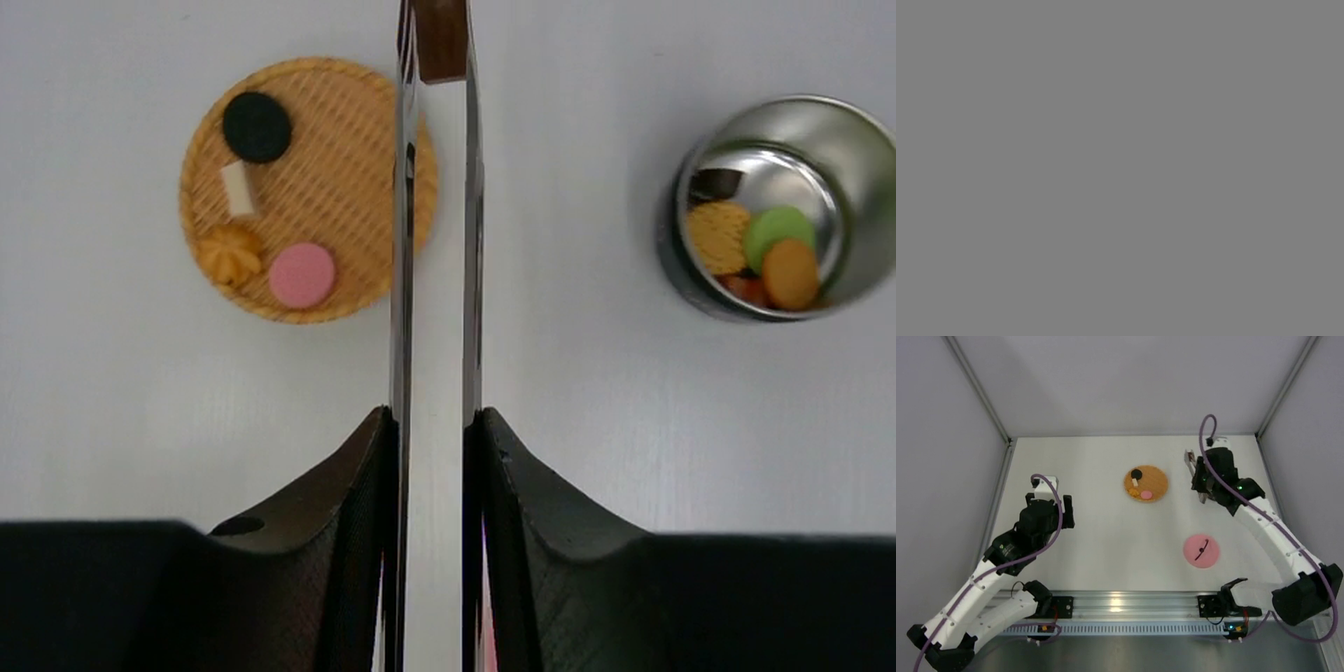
Based on this photo, what's the distance between the mat at x=337, y=184 and the steel lunch box at x=679, y=268 in cm? Round it.
Answer:
22
Find the real distance, not the image one, between the surface at x=758, y=354 and the surface at x=279, y=158. Report lengths in cm. Round it.
Answer:
34
nearer the camera? the steel lunch box at x=679, y=268 or the mat at x=337, y=184
Answer:
steel lunch box
what is distance of the surface at x=62, y=170 to the camera
Report lengths in cm. Round it.
Answer:
40
